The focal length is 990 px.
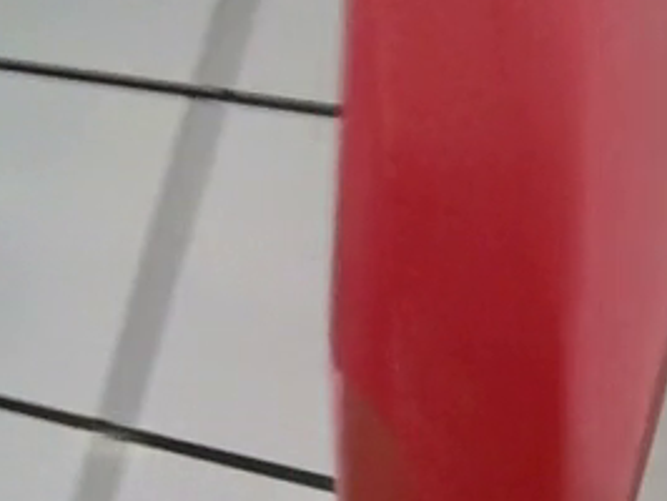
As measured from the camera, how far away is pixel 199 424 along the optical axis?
0.268 meters

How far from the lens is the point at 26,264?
29.8 centimetres

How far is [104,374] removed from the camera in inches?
11.06

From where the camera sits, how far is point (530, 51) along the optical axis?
0.065 m

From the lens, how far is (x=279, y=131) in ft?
0.936

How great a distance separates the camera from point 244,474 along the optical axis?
0.855 ft

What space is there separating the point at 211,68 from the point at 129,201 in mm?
46

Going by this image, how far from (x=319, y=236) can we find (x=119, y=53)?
8.9cm

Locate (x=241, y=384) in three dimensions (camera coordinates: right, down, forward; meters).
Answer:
(-0.024, 0.036, 0.268)

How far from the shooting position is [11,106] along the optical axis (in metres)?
0.315

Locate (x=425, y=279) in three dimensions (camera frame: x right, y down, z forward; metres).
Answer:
(0.006, 0.002, 0.065)

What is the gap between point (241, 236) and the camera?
28.0 centimetres

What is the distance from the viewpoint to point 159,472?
26.8cm

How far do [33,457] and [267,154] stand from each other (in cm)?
10.6

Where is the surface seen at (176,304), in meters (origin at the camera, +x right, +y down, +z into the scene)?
(-0.043, 0.015, 0.280)

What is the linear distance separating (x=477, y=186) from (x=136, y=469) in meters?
0.224

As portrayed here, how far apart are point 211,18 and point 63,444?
0.130 meters
